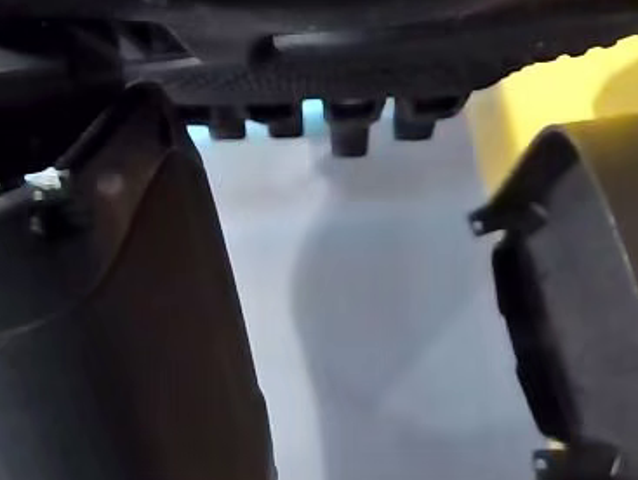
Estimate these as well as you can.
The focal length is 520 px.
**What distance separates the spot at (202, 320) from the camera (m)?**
0.074 m

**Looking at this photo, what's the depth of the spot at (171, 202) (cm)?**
6.7 cm

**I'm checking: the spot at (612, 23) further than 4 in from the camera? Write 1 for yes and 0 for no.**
0

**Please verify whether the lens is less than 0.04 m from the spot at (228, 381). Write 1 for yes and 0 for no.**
0

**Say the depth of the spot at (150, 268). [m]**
0.062 m

